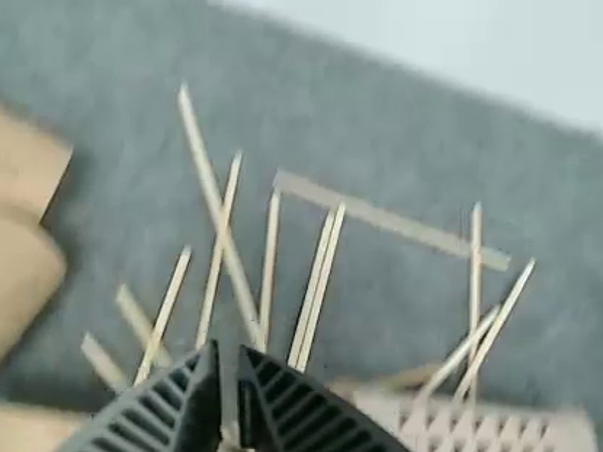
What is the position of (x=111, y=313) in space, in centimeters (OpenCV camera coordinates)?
(-12.4, 5.7, 42.7)

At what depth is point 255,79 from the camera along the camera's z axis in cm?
50.8

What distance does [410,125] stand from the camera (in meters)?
0.51

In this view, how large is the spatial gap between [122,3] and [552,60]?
35.3cm

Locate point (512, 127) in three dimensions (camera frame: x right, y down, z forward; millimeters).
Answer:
(173, -81, 552)

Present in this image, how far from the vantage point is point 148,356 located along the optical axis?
16.24 inches

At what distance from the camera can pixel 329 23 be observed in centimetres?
56.0

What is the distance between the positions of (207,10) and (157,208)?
0.578 feet

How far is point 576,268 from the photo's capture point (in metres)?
0.51

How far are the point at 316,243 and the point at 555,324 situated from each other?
0.19 metres

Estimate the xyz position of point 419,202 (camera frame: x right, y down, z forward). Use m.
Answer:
(0.087, -0.017, 0.491)

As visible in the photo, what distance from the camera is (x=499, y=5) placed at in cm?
52.2

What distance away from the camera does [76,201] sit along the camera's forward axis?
1.505ft

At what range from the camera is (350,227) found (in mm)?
477

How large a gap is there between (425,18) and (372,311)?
0.24m

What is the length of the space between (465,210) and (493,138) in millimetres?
81

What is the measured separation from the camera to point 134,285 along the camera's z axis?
17.10 inches

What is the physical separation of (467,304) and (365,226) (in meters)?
0.09
